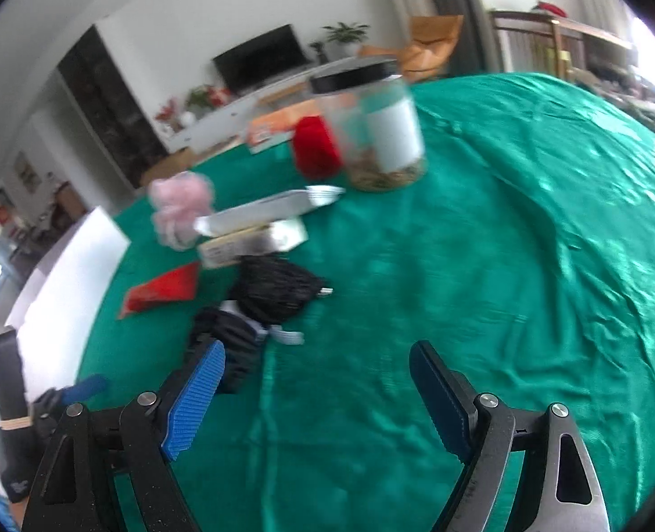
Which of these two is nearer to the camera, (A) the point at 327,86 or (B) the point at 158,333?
(A) the point at 327,86

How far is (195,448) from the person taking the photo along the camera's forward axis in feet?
0.419

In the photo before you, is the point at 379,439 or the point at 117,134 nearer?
the point at 379,439

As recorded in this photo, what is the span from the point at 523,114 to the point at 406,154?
230mm

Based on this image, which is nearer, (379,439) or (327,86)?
(379,439)

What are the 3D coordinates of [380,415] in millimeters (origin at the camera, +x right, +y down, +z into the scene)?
(26, 71, 117)

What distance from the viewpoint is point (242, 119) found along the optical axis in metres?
2.381

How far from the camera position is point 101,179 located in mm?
2910

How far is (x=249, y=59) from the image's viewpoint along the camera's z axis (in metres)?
2.078

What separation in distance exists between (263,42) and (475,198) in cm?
283.1

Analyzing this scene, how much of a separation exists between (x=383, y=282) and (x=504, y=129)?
25.3 centimetres

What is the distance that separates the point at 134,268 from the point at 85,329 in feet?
0.390

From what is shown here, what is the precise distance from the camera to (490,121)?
0.876 ft

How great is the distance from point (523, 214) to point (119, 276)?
465 mm

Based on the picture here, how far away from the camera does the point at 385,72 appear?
0.553 feet

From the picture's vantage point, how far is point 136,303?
8.94 inches

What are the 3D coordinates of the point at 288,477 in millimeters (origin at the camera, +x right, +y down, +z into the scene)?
(-18, 104, 106)

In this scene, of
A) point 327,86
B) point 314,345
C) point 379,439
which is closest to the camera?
point 379,439

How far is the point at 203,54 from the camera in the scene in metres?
1.962

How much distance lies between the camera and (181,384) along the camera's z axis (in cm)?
7.4

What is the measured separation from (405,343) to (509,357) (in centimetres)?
5.7

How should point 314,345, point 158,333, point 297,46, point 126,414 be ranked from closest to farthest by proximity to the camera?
point 126,414 → point 314,345 → point 158,333 → point 297,46

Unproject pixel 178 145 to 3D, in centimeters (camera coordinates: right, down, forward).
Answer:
(-160.4, -132.2, 249.7)
